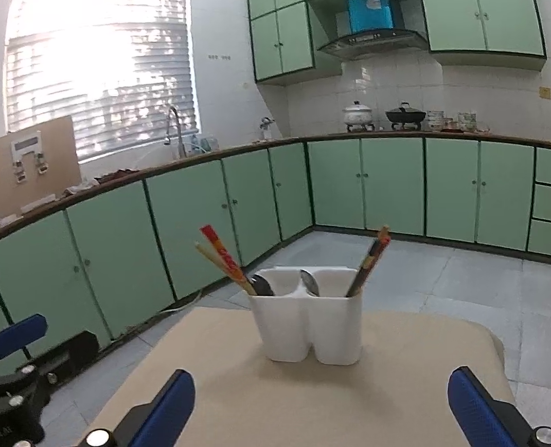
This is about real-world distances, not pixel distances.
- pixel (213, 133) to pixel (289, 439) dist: 2.407 meters
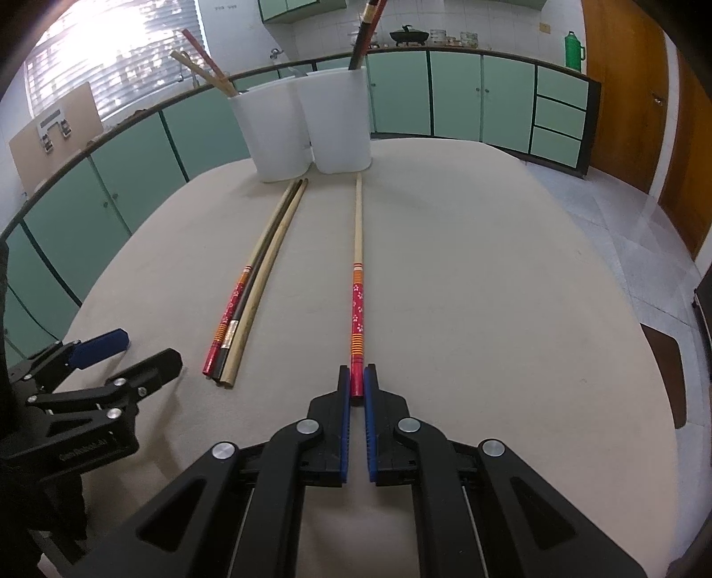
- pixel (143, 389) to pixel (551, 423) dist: 0.199 meters
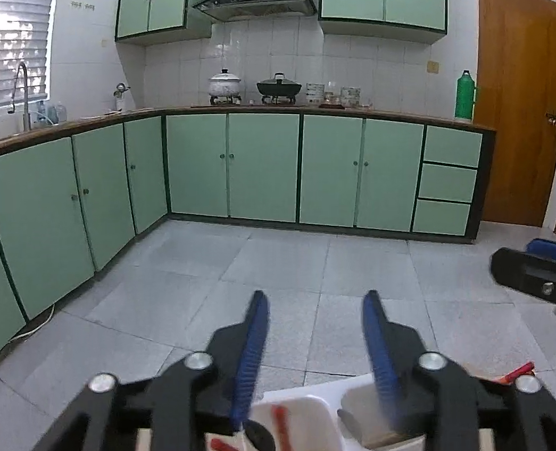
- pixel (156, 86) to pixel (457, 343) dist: 2.802 meters
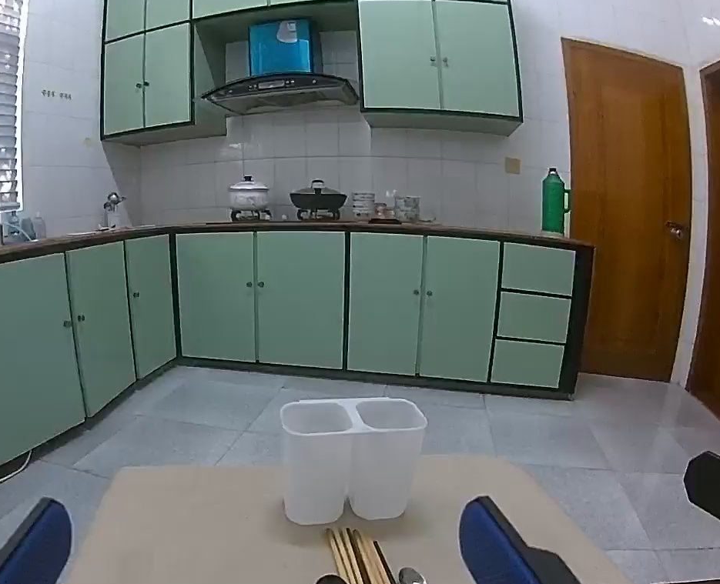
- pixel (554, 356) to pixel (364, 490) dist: 1.967 meters
